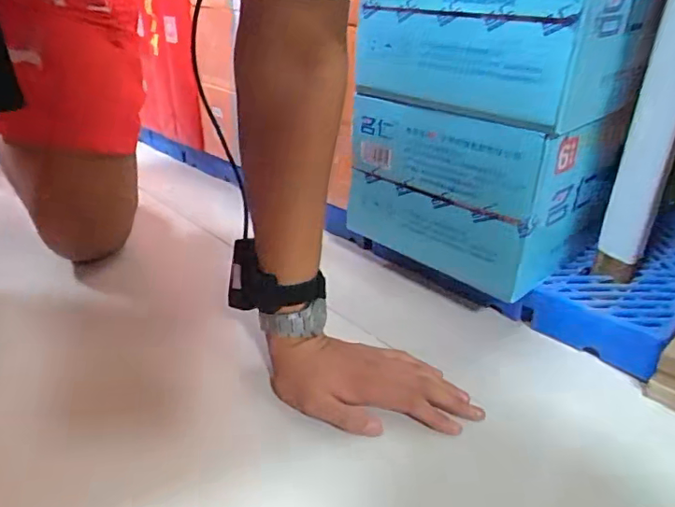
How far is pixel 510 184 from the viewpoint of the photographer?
0.478 metres

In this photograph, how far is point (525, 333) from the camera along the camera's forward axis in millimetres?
583

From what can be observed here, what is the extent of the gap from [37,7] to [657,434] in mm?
691

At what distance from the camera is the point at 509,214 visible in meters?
0.487

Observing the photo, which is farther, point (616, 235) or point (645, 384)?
point (616, 235)

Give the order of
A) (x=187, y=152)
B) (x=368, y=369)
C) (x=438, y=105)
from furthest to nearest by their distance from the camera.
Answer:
(x=187, y=152), (x=438, y=105), (x=368, y=369)

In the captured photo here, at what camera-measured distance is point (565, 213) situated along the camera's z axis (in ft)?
1.723

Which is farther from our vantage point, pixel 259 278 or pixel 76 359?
pixel 76 359

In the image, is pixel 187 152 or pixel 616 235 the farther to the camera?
pixel 187 152

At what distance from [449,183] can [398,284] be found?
0.198m

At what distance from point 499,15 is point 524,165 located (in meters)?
0.125

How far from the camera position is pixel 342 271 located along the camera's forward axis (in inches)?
29.02

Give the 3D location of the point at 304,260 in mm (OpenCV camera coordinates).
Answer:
(-29, 6, 456)

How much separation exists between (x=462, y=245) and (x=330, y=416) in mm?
218

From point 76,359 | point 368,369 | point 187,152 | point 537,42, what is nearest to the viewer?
point 537,42

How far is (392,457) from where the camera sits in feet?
1.557

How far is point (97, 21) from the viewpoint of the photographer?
0.572 meters

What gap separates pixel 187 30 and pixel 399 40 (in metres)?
0.490

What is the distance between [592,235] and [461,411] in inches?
9.71

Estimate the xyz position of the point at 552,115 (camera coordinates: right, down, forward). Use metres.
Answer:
(0.174, -0.112, 0.430)

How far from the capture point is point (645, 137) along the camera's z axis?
480 mm

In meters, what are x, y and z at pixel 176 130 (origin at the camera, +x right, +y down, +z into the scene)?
(-0.304, -0.232, 1.000)

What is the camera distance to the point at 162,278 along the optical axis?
860 mm
